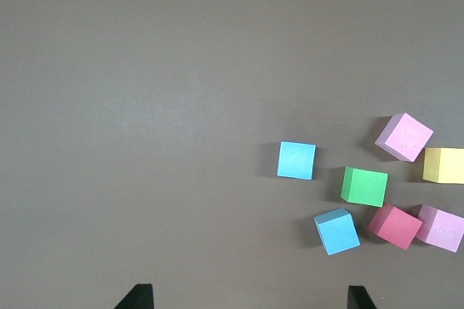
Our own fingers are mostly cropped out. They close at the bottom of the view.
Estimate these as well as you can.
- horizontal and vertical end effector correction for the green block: right 0.172m, up 0.014m
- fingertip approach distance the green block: 0.414m
